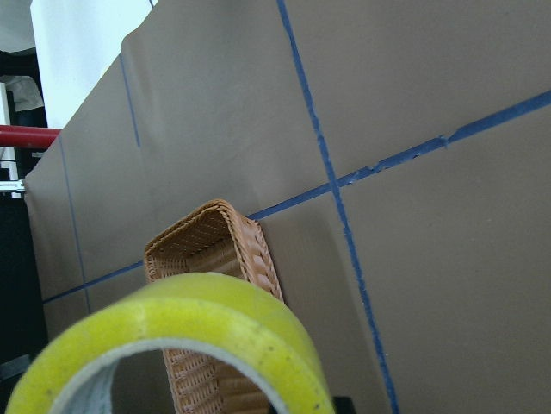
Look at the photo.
<question>What's the range from the camera to pixel x=368, y=267, in mm?</question>
<answer>roughly 413 millimetres</answer>
<question>Estimate the distance from the camera to pixel x=293, y=211. Answer in mm.</question>
<answer>roughly 482 millimetres</answer>
<question>How far is pixel x=193, y=379 from where the picture was taken, in mm?</question>
<answer>roughly 596 millimetres</answer>
<question>Taking 700 millimetres as the threshold, is pixel x=474, y=334 beyond it from the camera?</question>
<answer>no</answer>
<question>2000 millimetres — is pixel x=125, y=207 closer than that to the camera?</question>
<answer>yes</answer>
